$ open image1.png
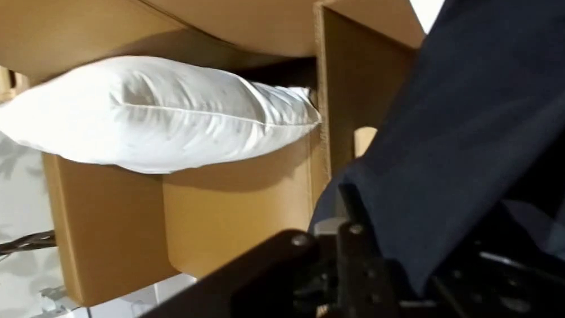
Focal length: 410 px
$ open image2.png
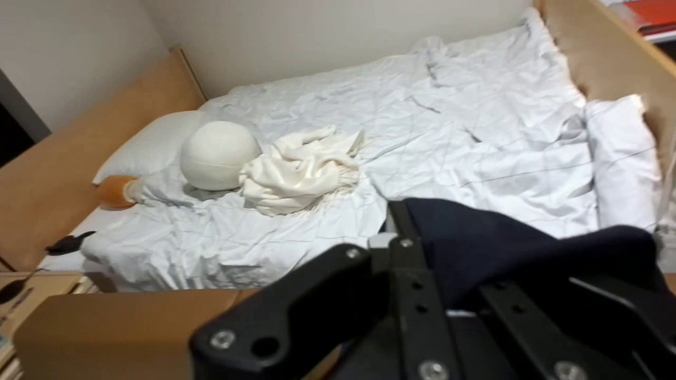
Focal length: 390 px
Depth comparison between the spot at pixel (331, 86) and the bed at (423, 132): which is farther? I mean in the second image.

The spot at pixel (331, 86).

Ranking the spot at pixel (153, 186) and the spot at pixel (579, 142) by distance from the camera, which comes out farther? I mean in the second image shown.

The spot at pixel (153, 186).

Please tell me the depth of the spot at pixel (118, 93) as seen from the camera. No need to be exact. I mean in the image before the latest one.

55cm.

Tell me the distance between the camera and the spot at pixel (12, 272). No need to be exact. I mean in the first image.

213cm.

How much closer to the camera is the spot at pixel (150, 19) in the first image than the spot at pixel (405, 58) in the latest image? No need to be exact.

160cm.

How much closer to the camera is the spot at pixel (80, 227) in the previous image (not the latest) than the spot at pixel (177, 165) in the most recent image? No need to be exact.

72cm.

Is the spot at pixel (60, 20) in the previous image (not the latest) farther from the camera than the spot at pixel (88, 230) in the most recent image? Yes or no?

No.

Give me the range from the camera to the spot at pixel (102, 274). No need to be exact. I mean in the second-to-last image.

108cm.

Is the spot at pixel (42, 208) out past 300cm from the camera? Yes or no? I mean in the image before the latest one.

No.

